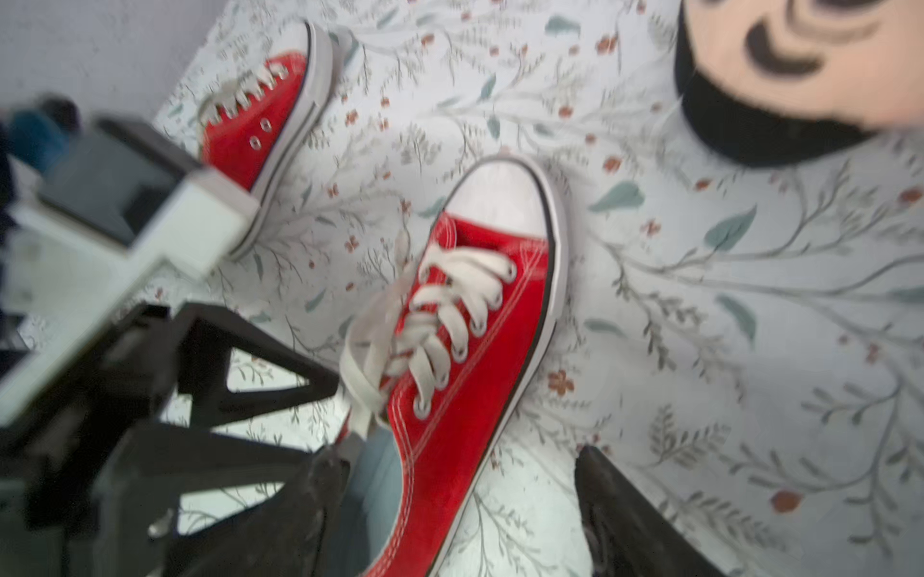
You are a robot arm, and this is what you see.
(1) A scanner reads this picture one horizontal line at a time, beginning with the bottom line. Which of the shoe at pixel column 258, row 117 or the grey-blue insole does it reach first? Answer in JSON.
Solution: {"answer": "the grey-blue insole"}
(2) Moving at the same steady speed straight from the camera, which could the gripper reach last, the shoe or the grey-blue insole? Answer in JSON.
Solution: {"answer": "the shoe"}
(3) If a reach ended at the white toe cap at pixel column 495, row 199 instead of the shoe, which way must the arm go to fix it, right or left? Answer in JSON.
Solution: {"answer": "left"}
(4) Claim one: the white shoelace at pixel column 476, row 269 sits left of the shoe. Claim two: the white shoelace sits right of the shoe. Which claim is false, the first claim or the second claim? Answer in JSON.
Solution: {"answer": "the first claim"}
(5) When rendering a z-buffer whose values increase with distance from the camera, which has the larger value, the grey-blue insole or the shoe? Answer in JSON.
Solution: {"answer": "the shoe"}
